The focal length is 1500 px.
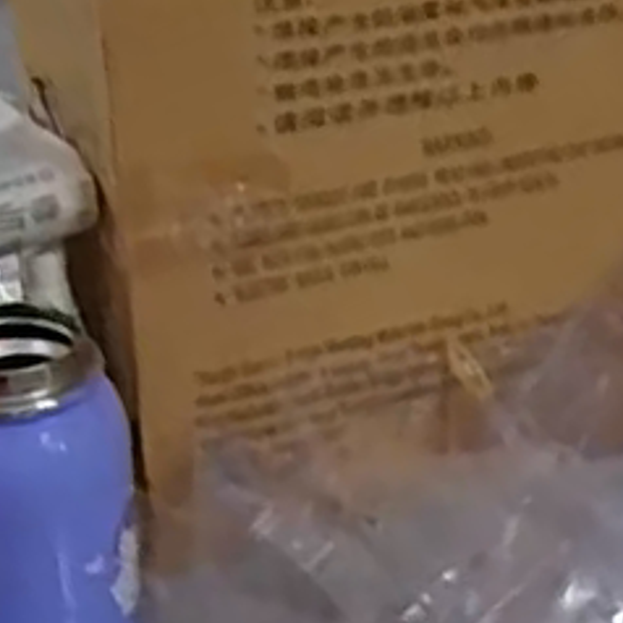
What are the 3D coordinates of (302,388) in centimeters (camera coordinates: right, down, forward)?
(-0.4, 3.2, 61.3)

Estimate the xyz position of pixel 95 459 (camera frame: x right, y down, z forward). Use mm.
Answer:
(-73, 50, 511)

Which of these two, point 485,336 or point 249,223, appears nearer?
point 249,223

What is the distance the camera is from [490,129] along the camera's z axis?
60.2 cm

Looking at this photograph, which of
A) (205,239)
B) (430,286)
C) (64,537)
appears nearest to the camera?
(64,537)

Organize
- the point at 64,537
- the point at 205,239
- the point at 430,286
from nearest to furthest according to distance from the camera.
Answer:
the point at 64,537 → the point at 205,239 → the point at 430,286

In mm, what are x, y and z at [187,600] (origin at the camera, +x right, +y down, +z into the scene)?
(-48, 112, 585)

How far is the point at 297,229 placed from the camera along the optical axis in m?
0.579

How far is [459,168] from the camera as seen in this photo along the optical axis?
0.605m

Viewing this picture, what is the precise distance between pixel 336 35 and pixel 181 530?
203 mm

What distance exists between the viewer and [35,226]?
1.835ft

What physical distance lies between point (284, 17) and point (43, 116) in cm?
13.1

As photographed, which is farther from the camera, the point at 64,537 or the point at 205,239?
the point at 205,239

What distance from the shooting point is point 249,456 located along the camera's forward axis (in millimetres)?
622

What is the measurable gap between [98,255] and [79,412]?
3.74 inches

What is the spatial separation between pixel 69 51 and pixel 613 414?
0.954ft

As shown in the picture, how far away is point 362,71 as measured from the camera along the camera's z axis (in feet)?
1.846

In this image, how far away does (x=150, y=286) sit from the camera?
583 millimetres

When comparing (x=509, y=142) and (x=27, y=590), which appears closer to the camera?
(x=27, y=590)

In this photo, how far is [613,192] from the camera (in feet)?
2.096

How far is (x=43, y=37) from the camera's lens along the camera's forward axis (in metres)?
0.584

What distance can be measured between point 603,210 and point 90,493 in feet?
0.852

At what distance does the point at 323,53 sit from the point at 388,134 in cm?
4.9
